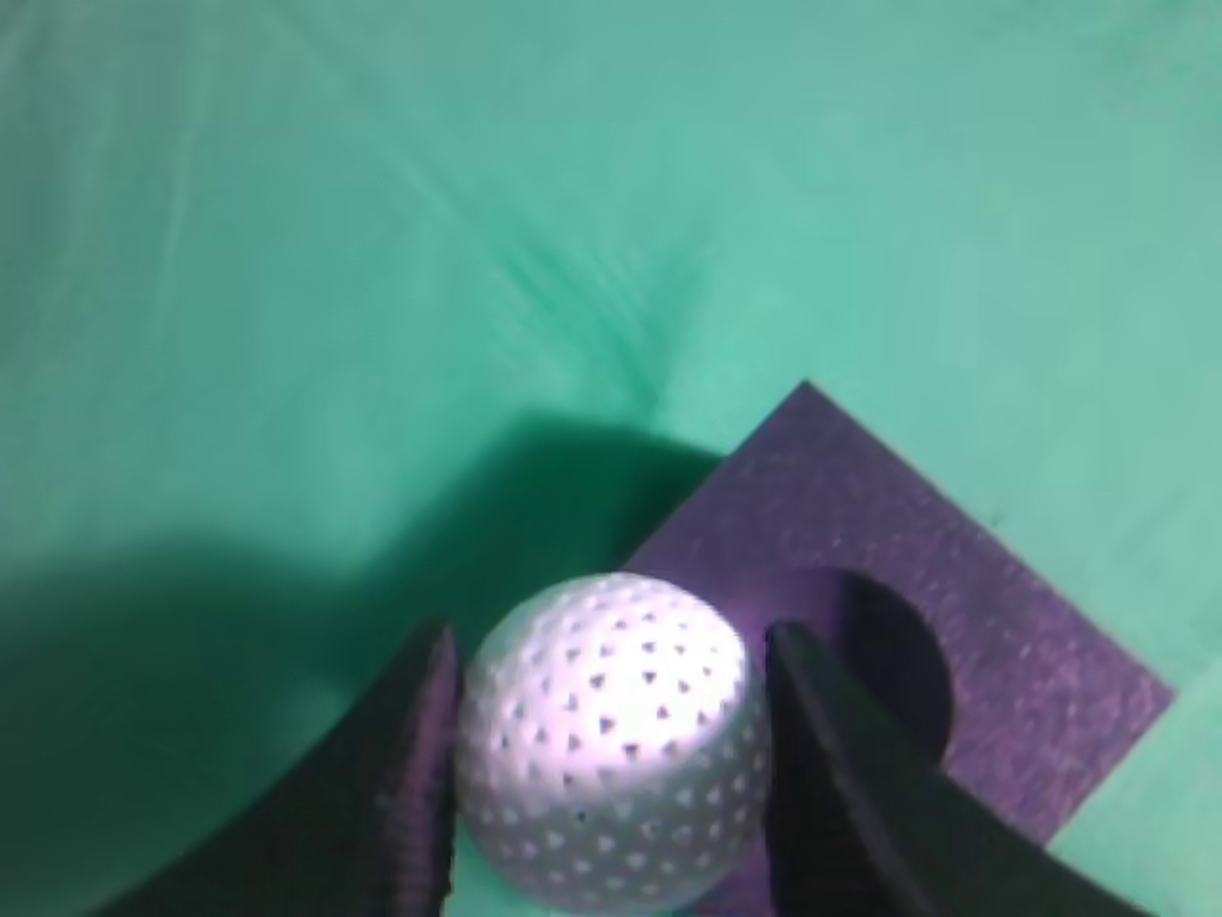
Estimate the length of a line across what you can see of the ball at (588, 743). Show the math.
True span ≈ 3.3 cm
Edges: (459, 743), (766, 743)
Apparent span = 766 - 459 = 307 px
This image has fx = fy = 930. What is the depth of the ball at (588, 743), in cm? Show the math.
Depth = focal length · true span / apparent span = 930 · 3.3 / 307 = 10.0 cm
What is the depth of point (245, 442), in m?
0.29
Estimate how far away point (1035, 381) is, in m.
0.27
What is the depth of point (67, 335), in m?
0.32
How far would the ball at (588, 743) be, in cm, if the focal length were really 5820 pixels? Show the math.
Depth = focal length · true span / apparent span = 5820 · 3.3 / 307 = 62.6 cm
